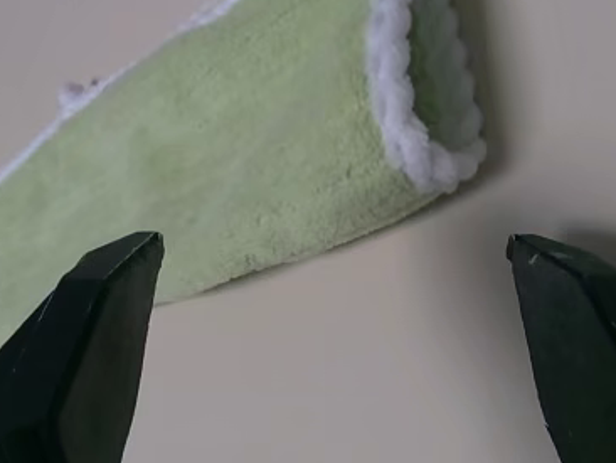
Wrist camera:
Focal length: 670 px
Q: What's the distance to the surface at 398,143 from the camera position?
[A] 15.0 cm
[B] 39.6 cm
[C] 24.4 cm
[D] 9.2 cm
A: A
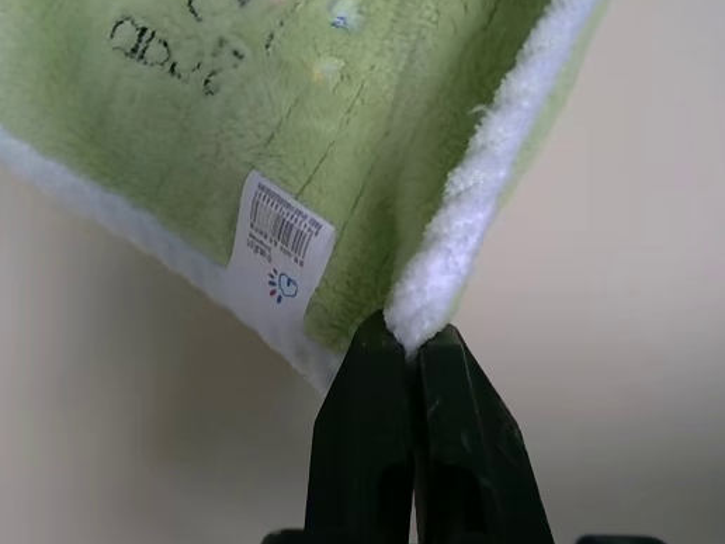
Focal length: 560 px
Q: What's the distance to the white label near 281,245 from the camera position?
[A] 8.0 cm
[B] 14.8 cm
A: B
